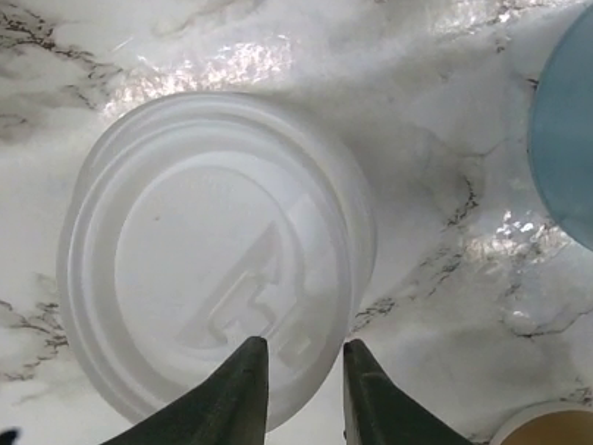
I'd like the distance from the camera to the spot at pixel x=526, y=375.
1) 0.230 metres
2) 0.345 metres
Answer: 1
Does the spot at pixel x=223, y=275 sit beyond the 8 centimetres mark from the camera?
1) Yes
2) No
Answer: 1
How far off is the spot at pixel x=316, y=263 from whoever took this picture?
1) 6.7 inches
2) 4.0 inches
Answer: 1
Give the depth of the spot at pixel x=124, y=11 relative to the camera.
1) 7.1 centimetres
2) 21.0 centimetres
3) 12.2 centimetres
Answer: 2
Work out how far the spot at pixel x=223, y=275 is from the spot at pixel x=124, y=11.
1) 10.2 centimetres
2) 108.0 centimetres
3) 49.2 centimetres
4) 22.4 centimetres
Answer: 1
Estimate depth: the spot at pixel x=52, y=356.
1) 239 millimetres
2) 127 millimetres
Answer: 1
